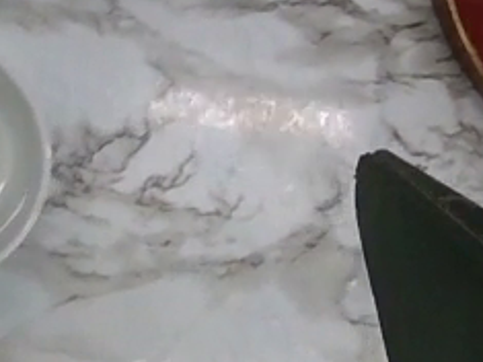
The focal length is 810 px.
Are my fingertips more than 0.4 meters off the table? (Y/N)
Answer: N
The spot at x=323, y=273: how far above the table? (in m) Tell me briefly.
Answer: It's 0.000 meters up.
